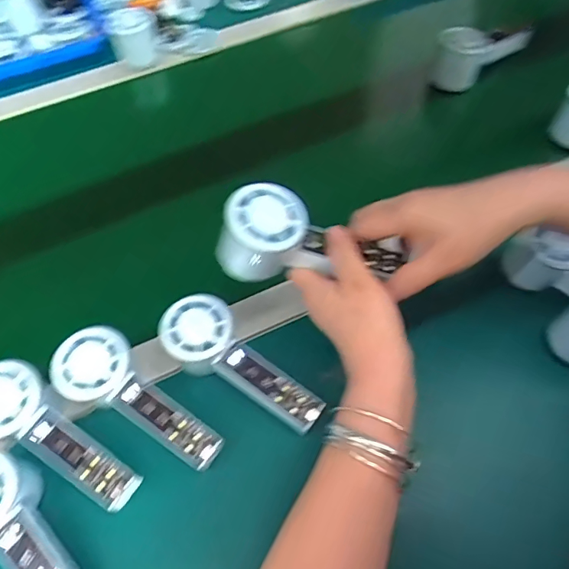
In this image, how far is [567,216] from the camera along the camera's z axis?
338 mm

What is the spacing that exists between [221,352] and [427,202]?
0.204m

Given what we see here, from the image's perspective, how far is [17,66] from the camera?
677 millimetres

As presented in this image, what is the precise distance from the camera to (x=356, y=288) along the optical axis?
343 millimetres

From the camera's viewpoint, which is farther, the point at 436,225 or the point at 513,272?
the point at 513,272

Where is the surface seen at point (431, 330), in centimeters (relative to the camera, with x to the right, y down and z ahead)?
(15.3, 4.8, 50.0)

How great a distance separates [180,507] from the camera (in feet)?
1.321

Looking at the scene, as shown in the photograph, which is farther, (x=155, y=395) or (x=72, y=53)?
(x=72, y=53)

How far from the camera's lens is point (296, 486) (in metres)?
0.410

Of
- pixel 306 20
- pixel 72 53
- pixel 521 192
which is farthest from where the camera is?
pixel 306 20

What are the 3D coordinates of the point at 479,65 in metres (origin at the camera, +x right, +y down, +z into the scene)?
(0.260, -0.293, 0.644)

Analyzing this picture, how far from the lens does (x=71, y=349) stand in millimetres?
397

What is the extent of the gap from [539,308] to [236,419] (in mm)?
305

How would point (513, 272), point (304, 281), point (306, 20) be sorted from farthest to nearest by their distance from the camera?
point (306, 20)
point (513, 272)
point (304, 281)

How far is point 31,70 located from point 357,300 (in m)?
0.611

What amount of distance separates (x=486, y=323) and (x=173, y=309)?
0.303 m

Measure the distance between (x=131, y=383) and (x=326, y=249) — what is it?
194 millimetres

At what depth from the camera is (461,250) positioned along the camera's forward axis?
34.4cm

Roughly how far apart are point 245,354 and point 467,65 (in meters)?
0.497

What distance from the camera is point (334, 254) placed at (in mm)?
370

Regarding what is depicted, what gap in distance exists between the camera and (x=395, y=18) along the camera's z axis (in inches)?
33.65

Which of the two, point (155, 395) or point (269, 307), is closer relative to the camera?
point (155, 395)

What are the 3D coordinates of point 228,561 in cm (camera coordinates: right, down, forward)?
(-4.6, 22.5, 39.2)
